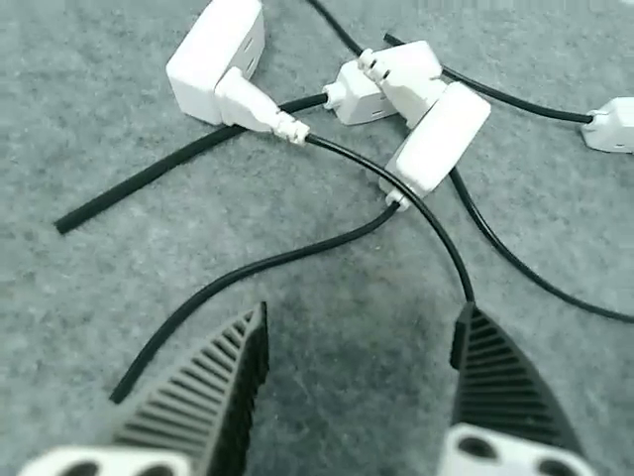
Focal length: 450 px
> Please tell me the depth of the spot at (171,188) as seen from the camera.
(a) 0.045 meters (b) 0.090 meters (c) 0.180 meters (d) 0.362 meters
c
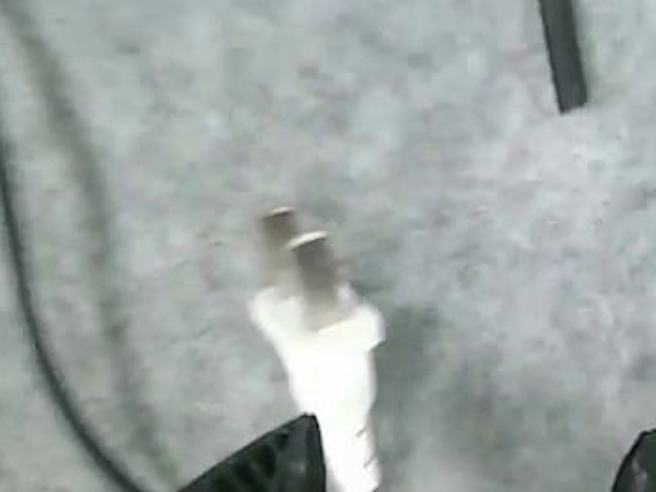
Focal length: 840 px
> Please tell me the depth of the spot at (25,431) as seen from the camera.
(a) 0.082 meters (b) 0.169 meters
b
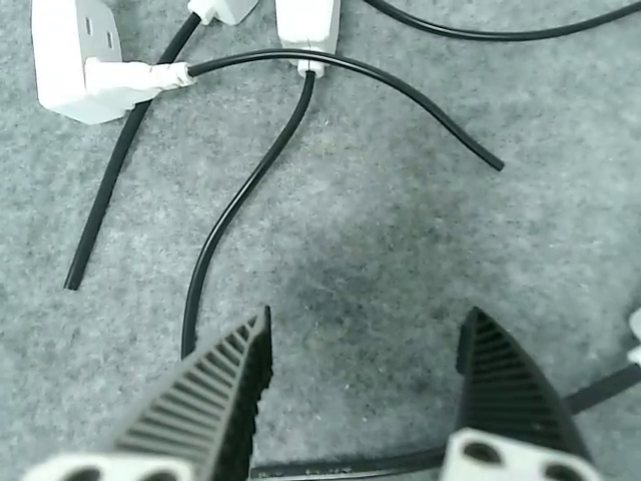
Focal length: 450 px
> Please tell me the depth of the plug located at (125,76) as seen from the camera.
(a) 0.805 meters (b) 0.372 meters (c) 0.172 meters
c
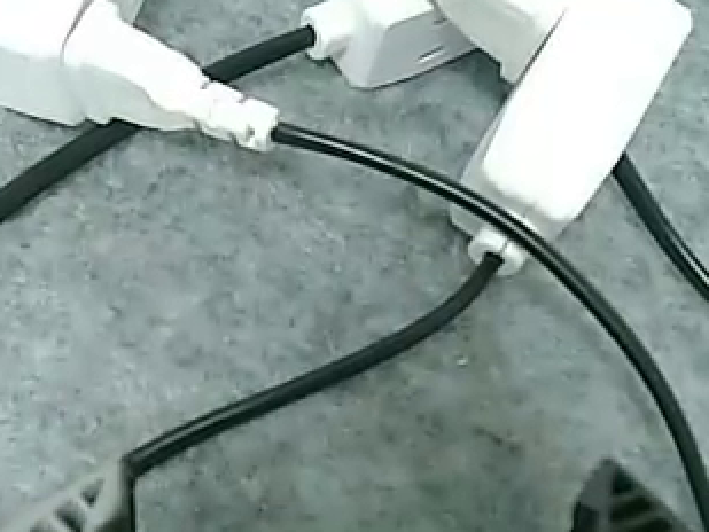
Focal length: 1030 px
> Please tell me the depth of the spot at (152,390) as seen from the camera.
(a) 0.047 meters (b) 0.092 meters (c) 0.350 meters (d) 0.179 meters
d
